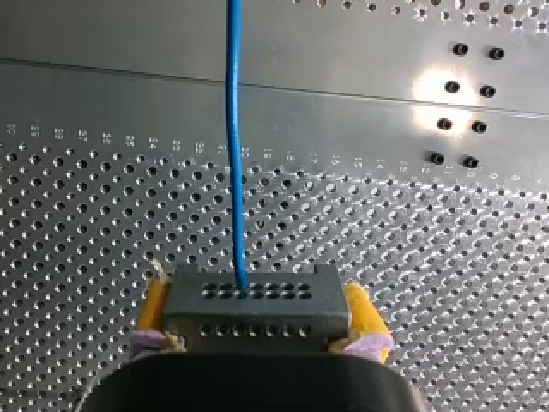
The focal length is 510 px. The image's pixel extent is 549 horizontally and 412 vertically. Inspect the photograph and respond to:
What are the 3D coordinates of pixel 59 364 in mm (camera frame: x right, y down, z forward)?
(-213, 157, 499)

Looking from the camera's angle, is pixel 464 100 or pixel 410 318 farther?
pixel 410 318

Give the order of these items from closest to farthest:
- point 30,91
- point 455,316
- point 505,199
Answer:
point 30,91 < point 505,199 < point 455,316

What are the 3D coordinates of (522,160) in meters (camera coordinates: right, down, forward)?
(0.216, -0.039, 0.464)

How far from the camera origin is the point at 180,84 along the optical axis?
0.431 meters

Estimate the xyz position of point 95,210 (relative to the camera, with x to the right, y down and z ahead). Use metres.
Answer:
(-0.161, 0.004, 0.457)

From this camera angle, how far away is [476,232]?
0.481 m

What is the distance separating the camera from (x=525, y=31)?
43.3 cm

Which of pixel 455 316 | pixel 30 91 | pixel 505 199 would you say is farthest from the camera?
pixel 455 316

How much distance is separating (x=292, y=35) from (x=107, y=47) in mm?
151

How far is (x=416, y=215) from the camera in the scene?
18.81 inches

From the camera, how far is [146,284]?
0.480 meters

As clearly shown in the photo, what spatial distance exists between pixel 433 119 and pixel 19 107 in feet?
1.146

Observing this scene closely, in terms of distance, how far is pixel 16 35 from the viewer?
413 millimetres

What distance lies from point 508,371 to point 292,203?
282 mm

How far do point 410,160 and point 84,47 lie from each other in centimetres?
29.0

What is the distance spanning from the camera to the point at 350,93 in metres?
0.440

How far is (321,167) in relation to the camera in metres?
0.457

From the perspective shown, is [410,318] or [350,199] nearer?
[350,199]

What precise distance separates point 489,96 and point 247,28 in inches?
8.20

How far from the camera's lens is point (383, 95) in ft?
1.450

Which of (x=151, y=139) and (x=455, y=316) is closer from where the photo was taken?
(x=151, y=139)

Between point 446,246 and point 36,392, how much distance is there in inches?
16.75
